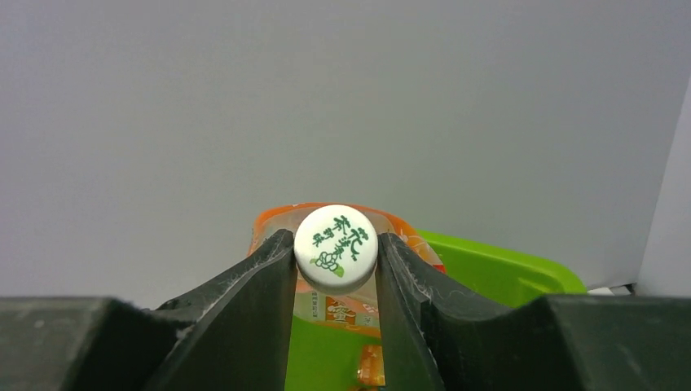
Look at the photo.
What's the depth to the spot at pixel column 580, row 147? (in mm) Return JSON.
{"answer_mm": 526}
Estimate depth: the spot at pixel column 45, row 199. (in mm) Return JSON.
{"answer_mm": 542}
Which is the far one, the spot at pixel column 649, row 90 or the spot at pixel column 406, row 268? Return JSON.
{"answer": "spot at pixel column 649, row 90"}
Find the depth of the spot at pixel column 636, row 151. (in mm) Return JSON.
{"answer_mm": 531}
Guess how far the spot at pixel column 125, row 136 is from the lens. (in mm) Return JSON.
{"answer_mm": 493}
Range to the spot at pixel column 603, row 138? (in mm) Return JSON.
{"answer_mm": 518}
